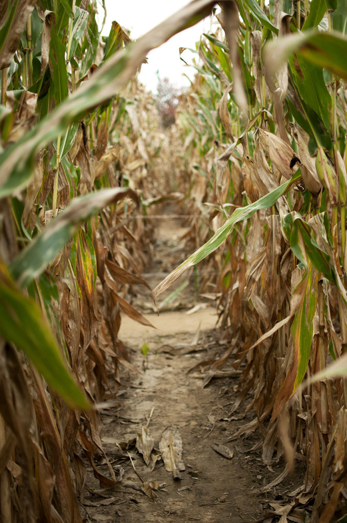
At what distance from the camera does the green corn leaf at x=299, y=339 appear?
1.51 meters
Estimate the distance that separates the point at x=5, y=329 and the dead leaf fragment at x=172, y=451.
1.09 meters
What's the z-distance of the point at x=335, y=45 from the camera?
1.07 meters
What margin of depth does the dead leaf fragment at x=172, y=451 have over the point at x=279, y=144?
0.41 meters
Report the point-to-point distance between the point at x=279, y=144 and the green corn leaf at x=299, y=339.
0.51 meters
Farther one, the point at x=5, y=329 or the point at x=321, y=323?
the point at x=321, y=323
